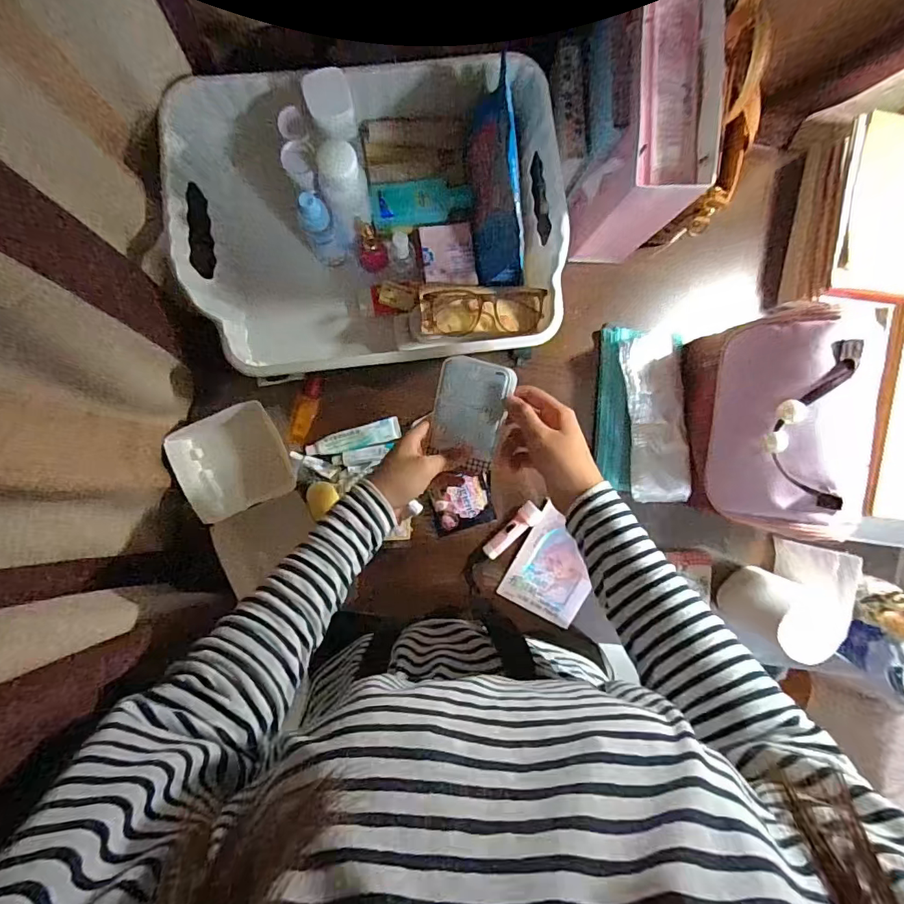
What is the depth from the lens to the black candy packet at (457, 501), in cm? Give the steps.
Edge pixels: (430, 510), (490, 495)
True size across the view ≈ 8.1 cm
Size in pixels = √((490 − 430)² + (510 − 495)²) = 62 px
Focal length ≈ 480 px
Distance = focal length × true size / size in pixels = 480 × 8.1 / 62 = 62.7 cm
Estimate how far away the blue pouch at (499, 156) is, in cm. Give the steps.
Edge pixels: (502, 55), (517, 287)
True size across the view ≈ 26.3 cm
Size in pixels = √((517 − 502)² + (287 − 55)²) = 232 px
Distance = focal length × true size / size in pixels = 480 × 26.3 / 232 = 54.4 cm
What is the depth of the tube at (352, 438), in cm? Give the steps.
Edge pixels: (306, 453), (400, 427)
True size across the view ≈ 12.8 cm
Size in pixels = √((400 − 306)² + (453 − 427)²) = 98 px
Distance = focal length × true size / size in pixels = 480 × 12.8 / 98 = 62.7 cm
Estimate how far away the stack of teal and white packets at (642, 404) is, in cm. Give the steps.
Edge pixels: (640, 331), (640, 503)
True size across the view ≈ 22.4 cm
Size in pixels = 503 − 331 = 172 px
Distance = focal length × true size / size in pixels = 480 × 22.4 / 172 = 62.5 cm
